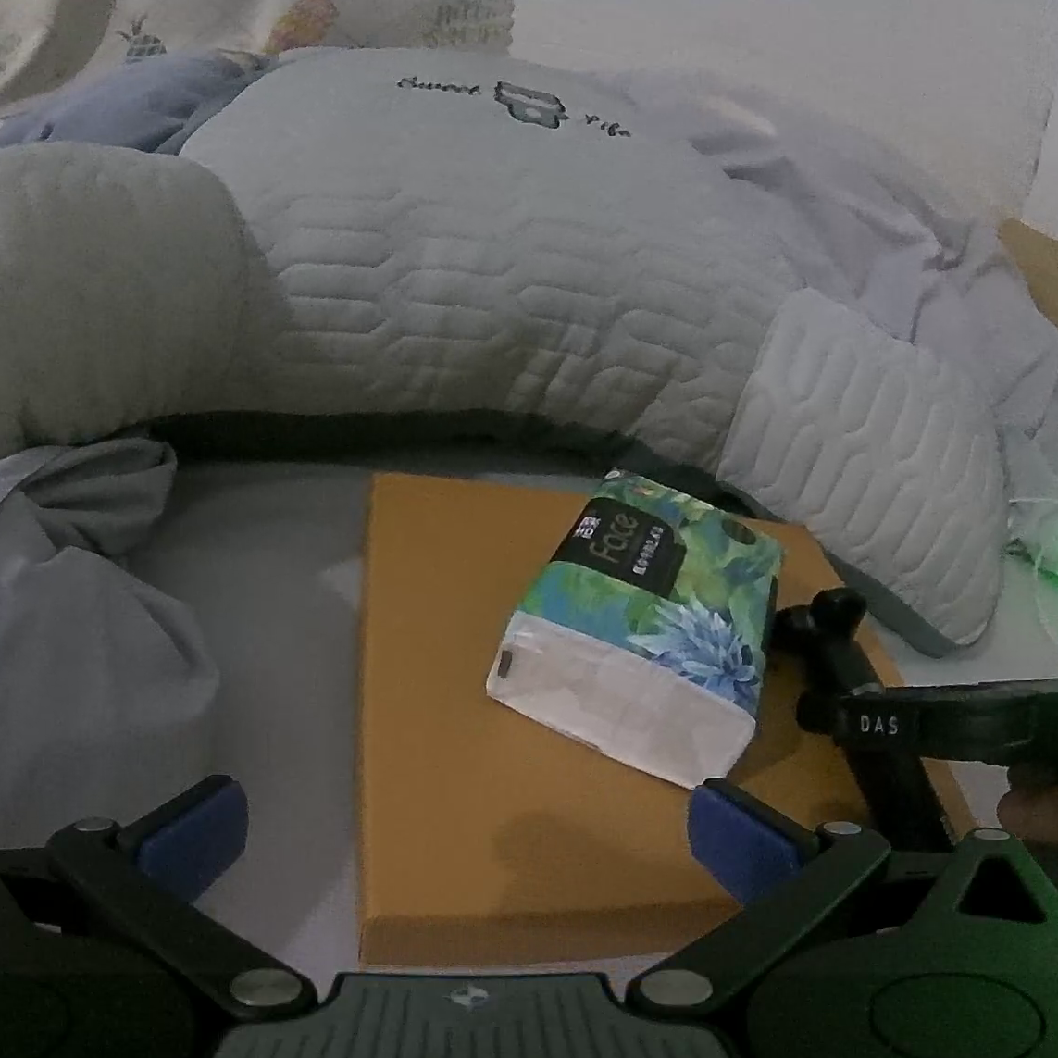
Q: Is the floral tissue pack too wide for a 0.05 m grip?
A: Yes.
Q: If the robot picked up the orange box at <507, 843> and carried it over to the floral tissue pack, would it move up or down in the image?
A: Up.
